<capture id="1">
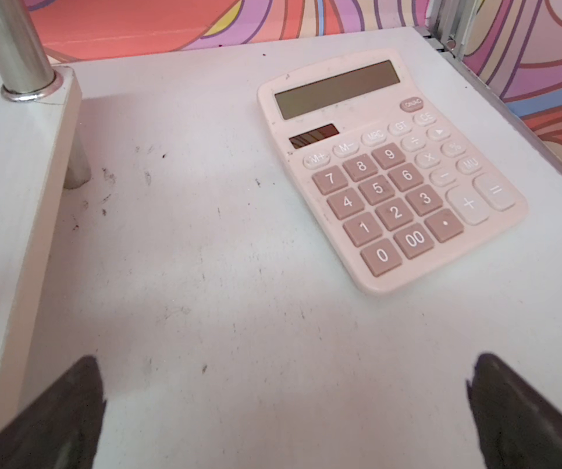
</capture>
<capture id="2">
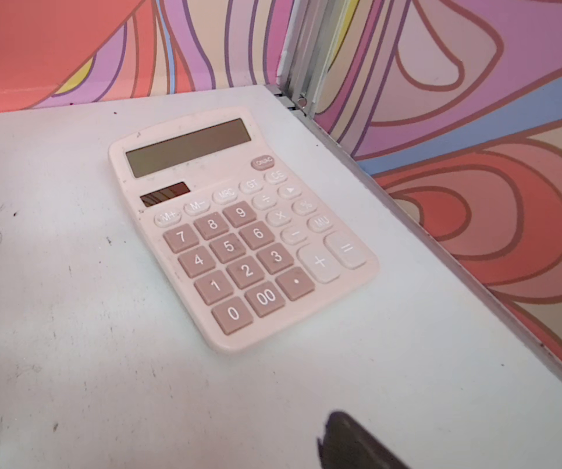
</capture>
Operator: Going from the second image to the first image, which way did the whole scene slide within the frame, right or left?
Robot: right
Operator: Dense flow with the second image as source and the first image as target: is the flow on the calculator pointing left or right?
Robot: right
